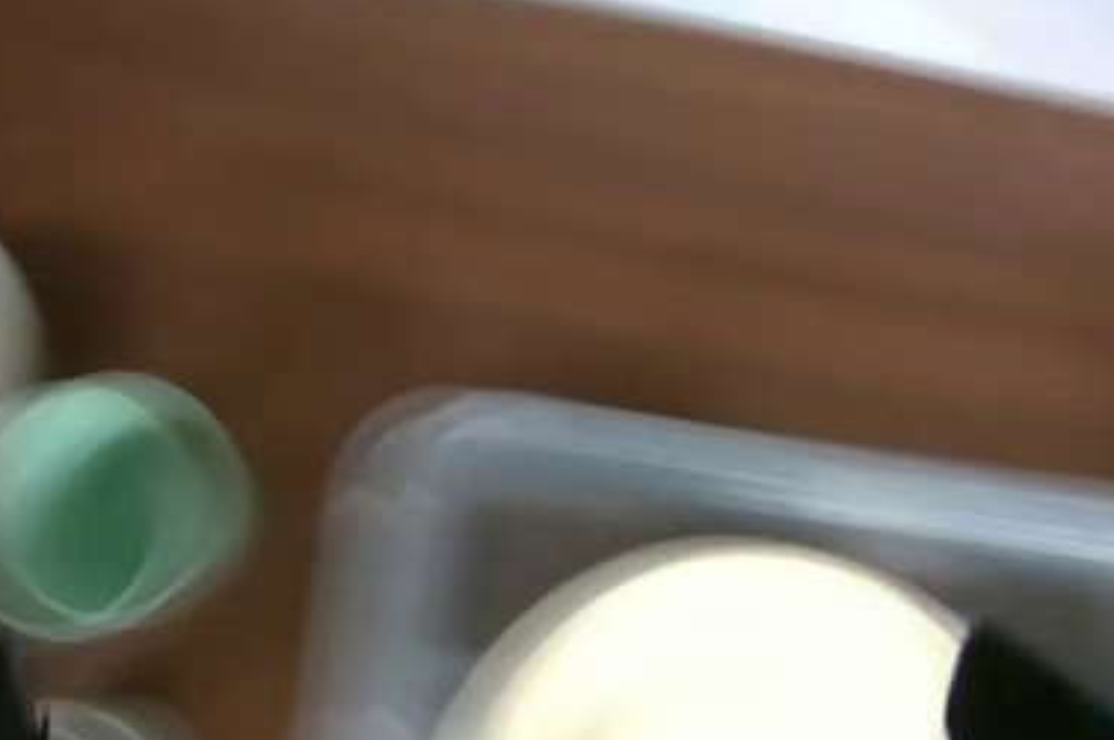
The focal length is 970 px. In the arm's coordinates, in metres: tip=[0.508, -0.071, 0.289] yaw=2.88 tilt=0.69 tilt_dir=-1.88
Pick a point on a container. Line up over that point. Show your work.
Container: at (505, 486)
Spot straight below the gripper: (466, 598)
Offset right in the picture: about 0.015 m
Offset up in the picture: about 0.044 m
Picture right, in the arm's axes = (cos(yaw), sin(yaw)) = (cos(2.88), sin(2.88)) = (-0.966, 0.259)
Picture up, in the arm's axes = (-sin(yaw), cos(yaw)) = (-0.259, -0.966)
Move = offset right * picture right + offset up * picture up = 0.015 * (-0.966, 0.259) + 0.044 * (-0.259, -0.966) = (-0.026, -0.039) m
New position = tip + move = (0.508, -0.071) + (-0.026, -0.039) = (0.482, -0.110) m
Distance to move = sqrt((-0.026)^2 + (-0.039)^2) = 0.047 m
Already lined up (within 0.02 m)? 0.047 >= 0.02, so no
